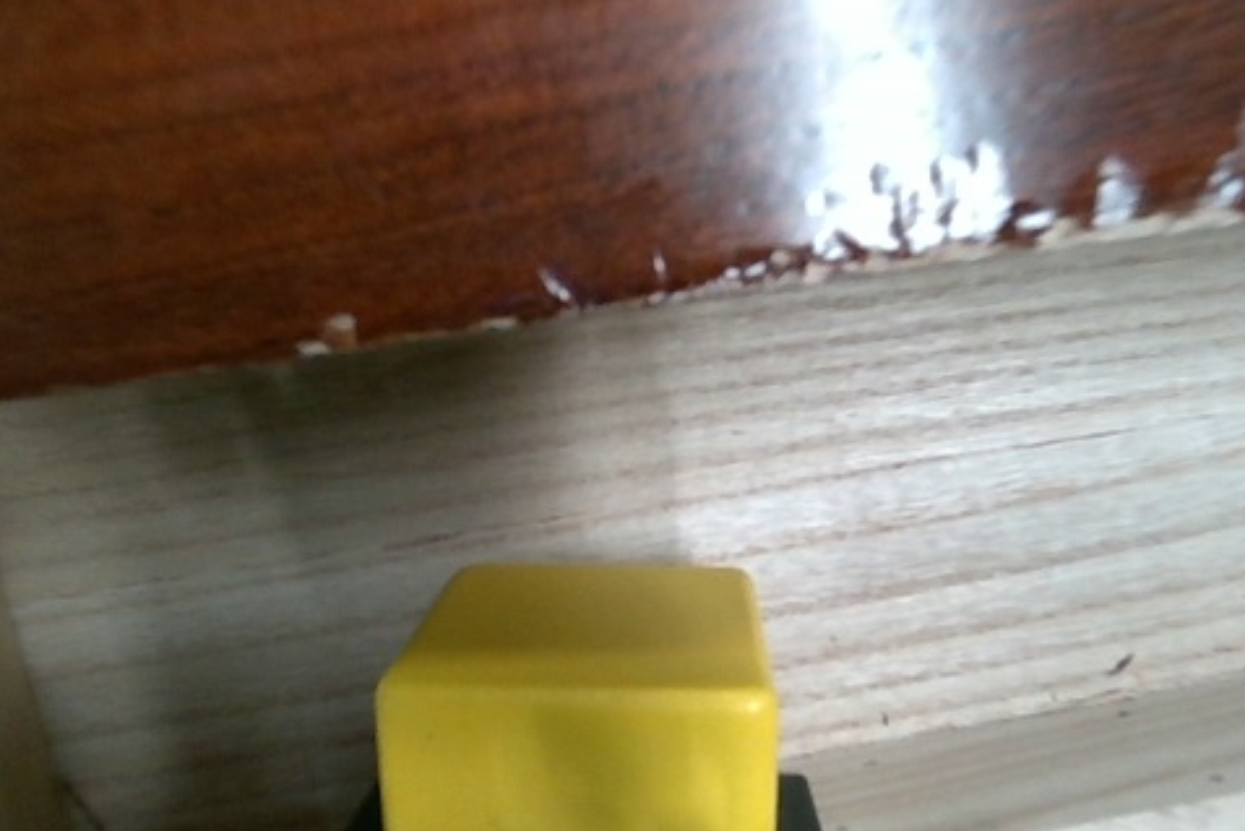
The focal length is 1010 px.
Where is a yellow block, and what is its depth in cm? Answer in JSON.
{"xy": [582, 725], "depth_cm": 11.9}
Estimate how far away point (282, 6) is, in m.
0.092
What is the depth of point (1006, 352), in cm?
18.9
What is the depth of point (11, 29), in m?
0.090
